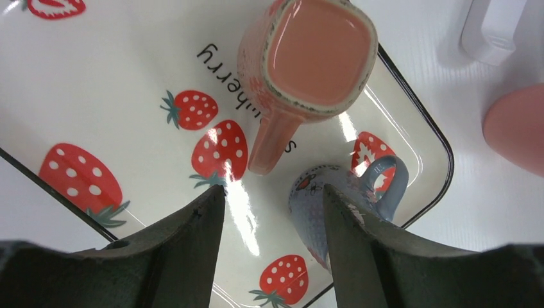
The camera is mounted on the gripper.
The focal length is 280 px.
camera range to the glossy ceramic pink mug at <317, 54>: 11.9 cm
depth reading for the point at <159, 68>: 21.0 cm
the point at <29, 204> z distance from camera: 22.7 cm
the point at <62, 231> camera depth: 23.6 cm
the point at <421, 158>-the point at <93, 120> closer to camera: the point at <93, 120>
viewer distance to the point at <238, 173>: 23.7 cm
the point at <228, 176> range from camera: 23.7 cm
